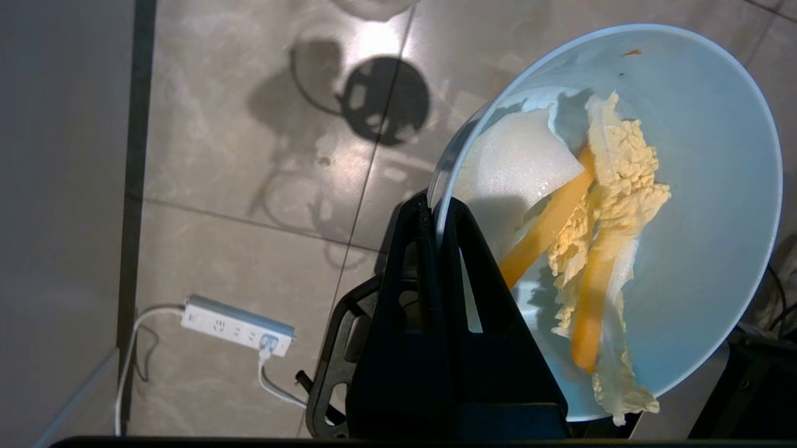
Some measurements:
At full length, the power strip @ (216,319) measures close to 21 cm.
The power strip @ (216,319) has a width of 7 cm.
